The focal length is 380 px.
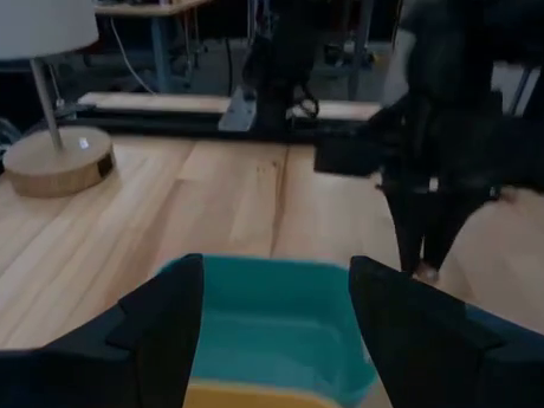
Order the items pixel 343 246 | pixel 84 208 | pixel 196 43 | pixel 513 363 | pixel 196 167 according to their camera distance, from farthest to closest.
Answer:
pixel 196 43 > pixel 196 167 > pixel 84 208 > pixel 343 246 > pixel 513 363

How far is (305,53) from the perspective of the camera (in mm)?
517

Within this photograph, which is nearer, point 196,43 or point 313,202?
point 313,202

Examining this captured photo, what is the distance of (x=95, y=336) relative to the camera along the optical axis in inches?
2.31

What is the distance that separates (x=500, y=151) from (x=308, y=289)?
160mm

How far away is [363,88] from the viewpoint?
3.184 metres

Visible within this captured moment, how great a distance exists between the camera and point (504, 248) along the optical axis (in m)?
0.409

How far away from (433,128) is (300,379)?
0.673ft

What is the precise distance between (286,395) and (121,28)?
3218 mm

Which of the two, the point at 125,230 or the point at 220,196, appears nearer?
the point at 125,230

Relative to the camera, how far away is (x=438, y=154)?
0.935ft

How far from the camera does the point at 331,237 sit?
0.415m

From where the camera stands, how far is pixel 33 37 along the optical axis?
1.189 ft

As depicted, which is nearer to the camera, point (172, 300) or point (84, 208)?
point (172, 300)

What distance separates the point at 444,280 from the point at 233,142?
35.6 centimetres

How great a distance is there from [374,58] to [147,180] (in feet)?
12.033

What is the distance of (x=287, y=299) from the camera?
309mm

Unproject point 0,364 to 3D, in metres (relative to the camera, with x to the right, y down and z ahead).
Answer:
(-0.024, 0.014, 0.032)

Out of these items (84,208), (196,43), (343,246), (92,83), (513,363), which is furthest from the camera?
(196,43)

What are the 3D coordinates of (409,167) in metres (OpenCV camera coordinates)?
(0.102, -0.027, 0.295)

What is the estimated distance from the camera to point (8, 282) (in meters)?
0.342

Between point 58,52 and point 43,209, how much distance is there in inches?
7.17

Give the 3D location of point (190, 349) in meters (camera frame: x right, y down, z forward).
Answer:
(-0.019, 0.034, 0.088)
